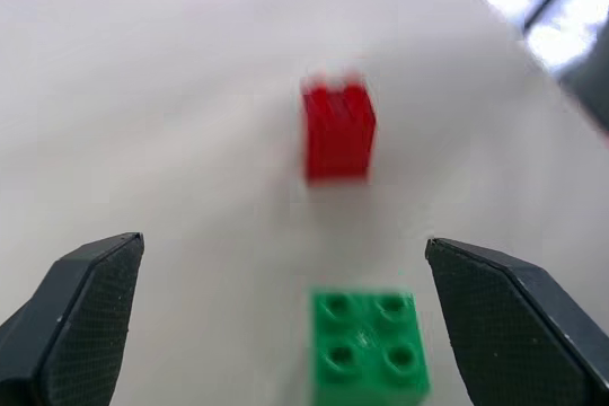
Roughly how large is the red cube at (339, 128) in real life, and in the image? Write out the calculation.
Physical size ≈ 4.4 cm
Edges: (338, 88), (341, 180)
Size in the image = √((341 − 338)² + (180 − 88)²) = 92 px
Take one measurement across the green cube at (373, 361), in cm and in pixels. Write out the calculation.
Physical size ≈ 3.1 cm
Edges: (311, 361), (424, 361)
Size in the image = 424 − 311 = 113 px
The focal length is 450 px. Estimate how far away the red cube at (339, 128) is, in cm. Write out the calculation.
Depth = focal length × physical size / size in the image = 450 × 4.4 / 92 = 21.5 cm
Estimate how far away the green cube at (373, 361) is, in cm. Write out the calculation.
Depth = focal length × physical size / size in the image = 450 × 3.1 / 113 = 12.3 cm
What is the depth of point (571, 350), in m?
0.060
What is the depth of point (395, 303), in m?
0.137
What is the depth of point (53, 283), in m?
0.070
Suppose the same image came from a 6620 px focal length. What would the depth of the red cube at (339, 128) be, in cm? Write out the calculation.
Depth = focal length × physical size / size in the image = 6620 × 4.4 / 92 = 316.6 cm
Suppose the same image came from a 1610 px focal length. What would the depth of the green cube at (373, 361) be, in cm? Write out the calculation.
Depth = focal length × physical size / size in the image = 1610 × 3.1 / 113 = 44.2 cm
